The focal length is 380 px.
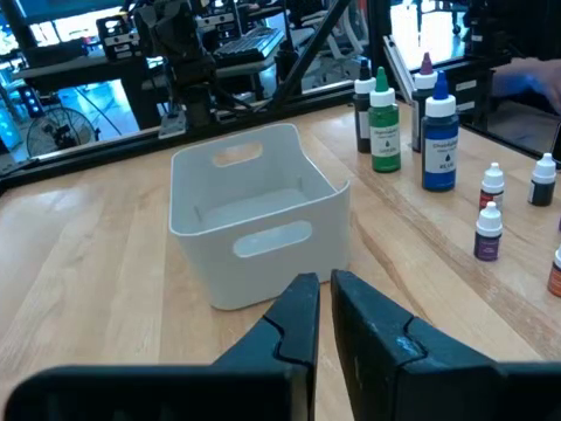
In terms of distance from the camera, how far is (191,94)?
2.249 ft

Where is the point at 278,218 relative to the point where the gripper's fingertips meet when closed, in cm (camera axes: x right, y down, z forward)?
(-1.3, -1.5, 15.6)

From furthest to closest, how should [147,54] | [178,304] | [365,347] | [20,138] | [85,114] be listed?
1. [20,138]
2. [85,114]
3. [147,54]
4. [178,304]
5. [365,347]

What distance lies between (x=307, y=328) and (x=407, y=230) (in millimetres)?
310

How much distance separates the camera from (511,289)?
0.273 m

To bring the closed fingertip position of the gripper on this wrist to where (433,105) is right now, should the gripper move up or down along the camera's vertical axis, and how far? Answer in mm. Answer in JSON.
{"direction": "up", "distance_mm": 123}

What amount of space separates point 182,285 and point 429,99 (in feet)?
0.985

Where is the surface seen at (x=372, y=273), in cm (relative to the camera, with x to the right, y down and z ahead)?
(7.7, 5.3, 31.8)

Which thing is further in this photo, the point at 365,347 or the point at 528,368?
the point at 365,347

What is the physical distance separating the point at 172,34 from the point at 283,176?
23.7cm

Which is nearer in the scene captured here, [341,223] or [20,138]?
[341,223]

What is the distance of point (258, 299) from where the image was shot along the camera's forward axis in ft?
1.000

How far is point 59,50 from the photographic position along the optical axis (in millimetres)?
1128

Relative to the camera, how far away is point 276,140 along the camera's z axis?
43.8 cm

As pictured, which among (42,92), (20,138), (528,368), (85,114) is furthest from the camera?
(20,138)

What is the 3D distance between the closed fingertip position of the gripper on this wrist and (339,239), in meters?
0.184

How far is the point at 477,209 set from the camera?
0.365 meters

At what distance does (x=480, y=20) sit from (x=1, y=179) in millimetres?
975

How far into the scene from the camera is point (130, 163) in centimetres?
69.1

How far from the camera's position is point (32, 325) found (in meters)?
0.344

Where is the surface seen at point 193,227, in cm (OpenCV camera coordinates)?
(-8.7, 1.7, 38.0)

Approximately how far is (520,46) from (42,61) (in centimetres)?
126.4

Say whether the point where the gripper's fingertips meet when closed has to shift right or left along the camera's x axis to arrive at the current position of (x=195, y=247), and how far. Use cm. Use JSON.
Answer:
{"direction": "left", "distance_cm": 7.0}

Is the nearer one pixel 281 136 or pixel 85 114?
pixel 281 136

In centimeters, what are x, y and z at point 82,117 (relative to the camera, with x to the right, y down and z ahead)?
(-167.3, -78.4, 321.1)

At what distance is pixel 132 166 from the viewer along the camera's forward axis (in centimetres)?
67.0

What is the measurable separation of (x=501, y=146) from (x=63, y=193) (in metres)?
0.652
